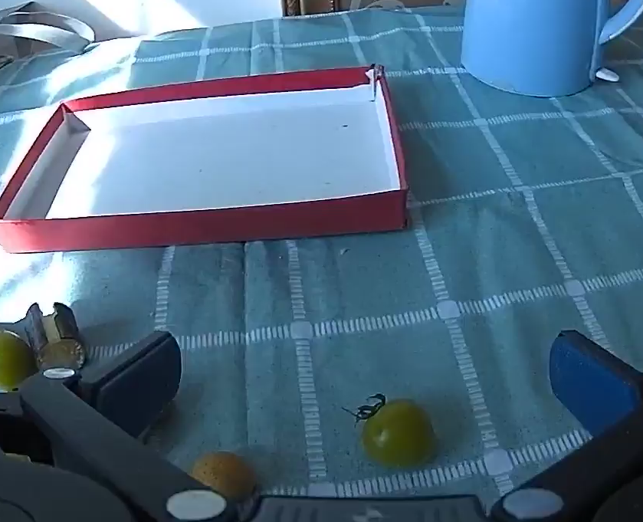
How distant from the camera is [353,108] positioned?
1.674 ft

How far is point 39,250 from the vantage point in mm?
400

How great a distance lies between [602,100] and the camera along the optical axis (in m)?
0.515

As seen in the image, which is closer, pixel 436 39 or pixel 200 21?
pixel 436 39

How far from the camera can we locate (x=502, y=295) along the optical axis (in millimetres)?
352

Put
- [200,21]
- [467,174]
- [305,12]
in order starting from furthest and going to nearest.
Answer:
[200,21] → [305,12] → [467,174]

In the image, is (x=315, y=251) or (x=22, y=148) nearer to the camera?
(x=315, y=251)

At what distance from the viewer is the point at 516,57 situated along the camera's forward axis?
511mm

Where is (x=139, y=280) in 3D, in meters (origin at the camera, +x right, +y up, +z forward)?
(-0.124, -0.015, 0.378)

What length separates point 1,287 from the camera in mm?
380

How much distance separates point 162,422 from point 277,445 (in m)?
0.066

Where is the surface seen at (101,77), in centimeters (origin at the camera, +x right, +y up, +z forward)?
(-26.1, 20.8, 61.2)

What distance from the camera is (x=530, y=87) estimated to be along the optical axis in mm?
524

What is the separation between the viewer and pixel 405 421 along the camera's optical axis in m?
0.266

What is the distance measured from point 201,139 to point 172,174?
5.2 centimetres

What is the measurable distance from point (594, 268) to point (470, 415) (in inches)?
5.73

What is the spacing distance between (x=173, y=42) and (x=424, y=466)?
23.04 inches

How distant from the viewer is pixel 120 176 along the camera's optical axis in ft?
1.528

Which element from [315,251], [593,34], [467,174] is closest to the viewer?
[315,251]

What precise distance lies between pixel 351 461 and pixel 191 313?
0.461 feet

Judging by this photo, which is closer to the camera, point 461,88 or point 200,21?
point 461,88

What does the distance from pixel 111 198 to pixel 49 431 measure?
398 millimetres

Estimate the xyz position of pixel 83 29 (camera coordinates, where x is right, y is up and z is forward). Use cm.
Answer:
(-33.8, 31.2, 70.5)
